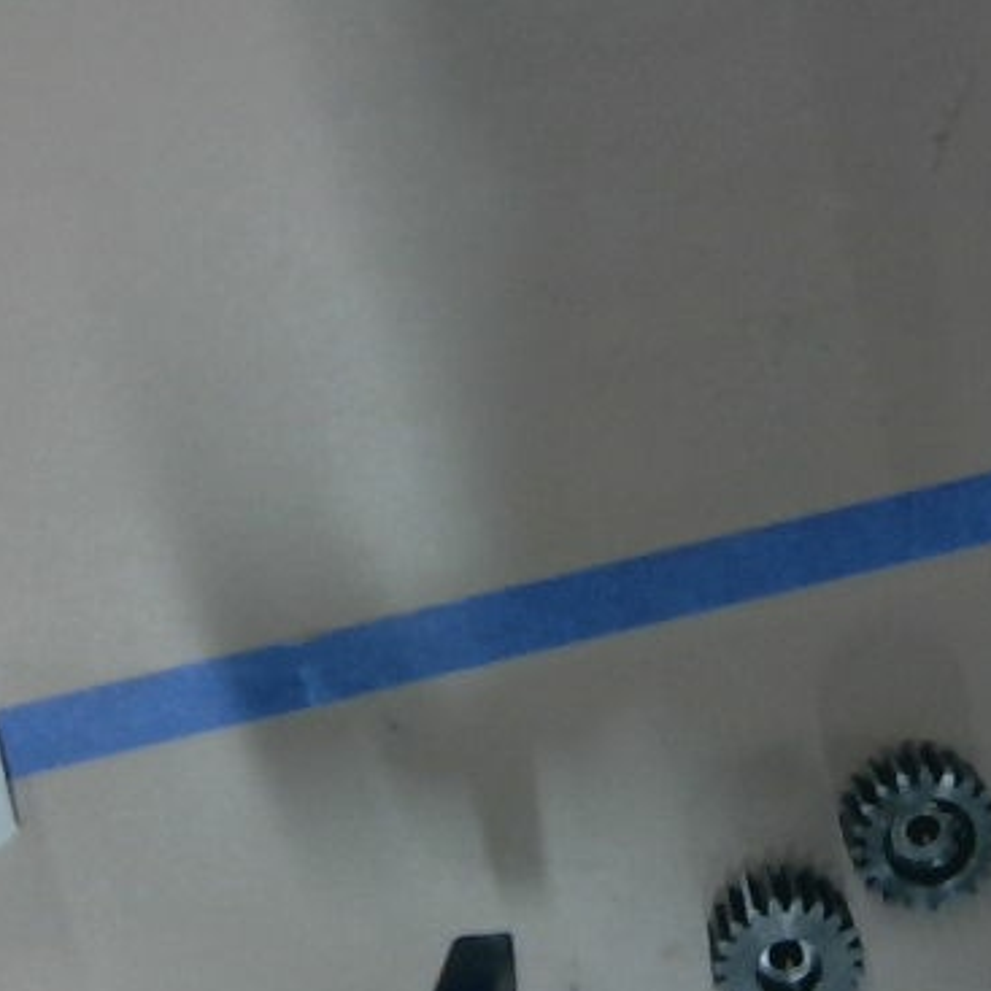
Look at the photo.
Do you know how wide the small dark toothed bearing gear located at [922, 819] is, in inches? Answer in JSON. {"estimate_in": 0.8}
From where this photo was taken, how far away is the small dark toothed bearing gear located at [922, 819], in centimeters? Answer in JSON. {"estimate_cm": 17.8}
